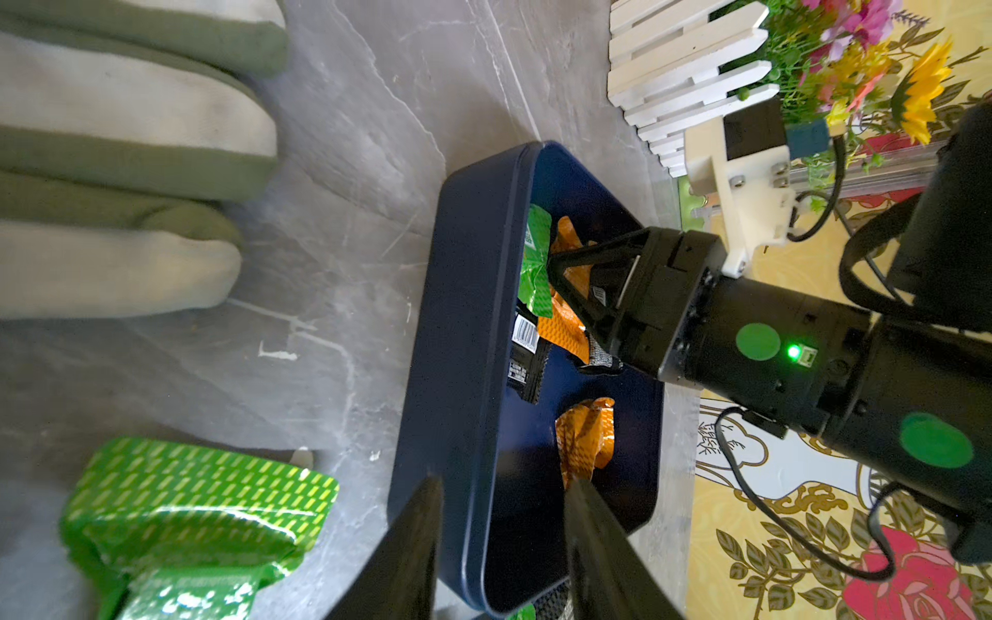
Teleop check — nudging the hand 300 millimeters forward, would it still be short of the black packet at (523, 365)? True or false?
false
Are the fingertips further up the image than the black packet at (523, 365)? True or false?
False.
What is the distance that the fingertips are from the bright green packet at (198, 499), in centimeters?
10 centimeters.
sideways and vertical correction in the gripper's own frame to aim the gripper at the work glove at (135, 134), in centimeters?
In the tool frame, pointing the fingers straight at the work glove at (135, 134) calls for a shift of 10 centimeters left and 8 centimeters up.
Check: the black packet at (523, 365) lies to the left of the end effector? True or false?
false
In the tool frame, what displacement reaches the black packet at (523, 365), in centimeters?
Move 2 centimeters right, 4 centimeters down and 11 centimeters forward.
